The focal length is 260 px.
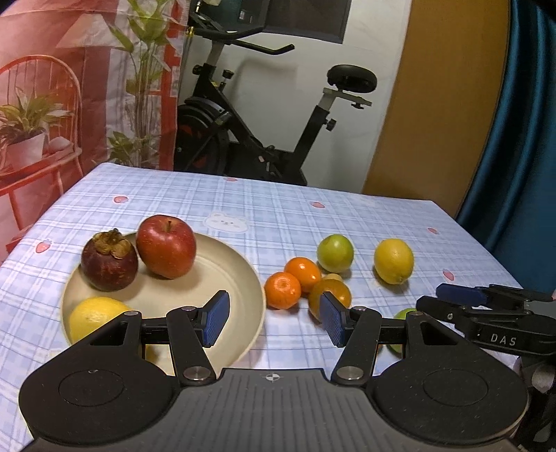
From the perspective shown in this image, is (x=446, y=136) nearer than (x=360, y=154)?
Yes

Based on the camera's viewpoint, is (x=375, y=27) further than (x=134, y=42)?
Yes

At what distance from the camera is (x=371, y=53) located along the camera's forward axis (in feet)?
3.285

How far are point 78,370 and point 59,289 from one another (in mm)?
240

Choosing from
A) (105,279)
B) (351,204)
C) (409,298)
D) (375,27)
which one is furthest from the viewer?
(375,27)

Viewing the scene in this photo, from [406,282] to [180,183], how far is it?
0.425 meters

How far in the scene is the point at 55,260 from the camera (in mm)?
235

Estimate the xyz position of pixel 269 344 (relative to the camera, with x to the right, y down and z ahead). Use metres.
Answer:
(-0.005, 0.101, 0.223)

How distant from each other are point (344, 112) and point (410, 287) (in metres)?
1.132

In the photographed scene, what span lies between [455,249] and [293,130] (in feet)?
3.586

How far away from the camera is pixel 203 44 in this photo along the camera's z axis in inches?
47.24

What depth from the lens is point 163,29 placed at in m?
0.735

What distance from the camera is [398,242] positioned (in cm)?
31.5

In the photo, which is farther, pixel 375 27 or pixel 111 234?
pixel 375 27

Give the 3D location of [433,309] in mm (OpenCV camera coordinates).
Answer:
(141, 66, 191)

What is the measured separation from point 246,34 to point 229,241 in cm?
83.2

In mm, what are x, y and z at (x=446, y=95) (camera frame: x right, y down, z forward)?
(477, -384, 524)

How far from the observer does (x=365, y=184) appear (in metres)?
0.747

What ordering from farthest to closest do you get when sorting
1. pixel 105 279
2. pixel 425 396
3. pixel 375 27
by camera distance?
pixel 375 27
pixel 105 279
pixel 425 396

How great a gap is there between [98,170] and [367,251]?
0.562m

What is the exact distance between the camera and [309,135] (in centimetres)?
102.9

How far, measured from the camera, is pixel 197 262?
0.284 m

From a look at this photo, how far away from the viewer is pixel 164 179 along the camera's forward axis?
0.467 metres
